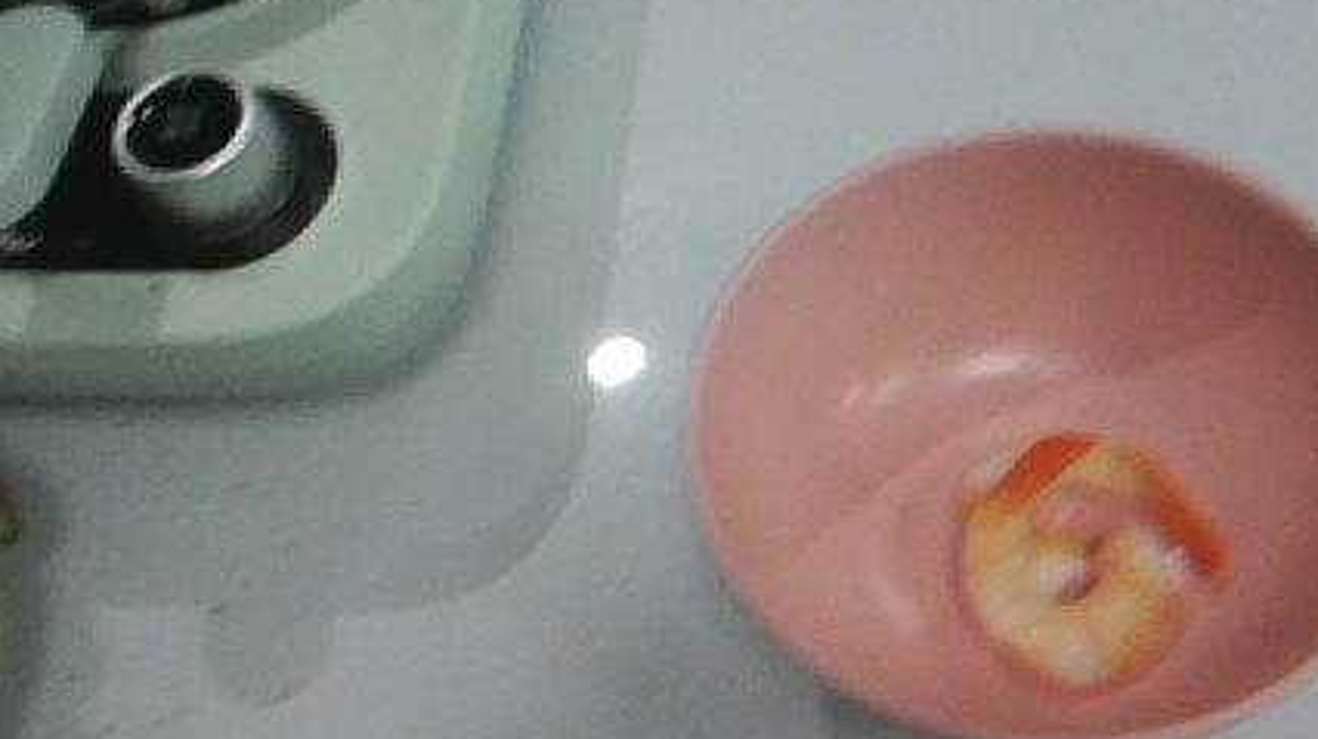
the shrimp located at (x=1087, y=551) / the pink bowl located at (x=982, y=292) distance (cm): 6.1
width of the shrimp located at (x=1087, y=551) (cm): 5.3
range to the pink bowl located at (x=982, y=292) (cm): 32.9
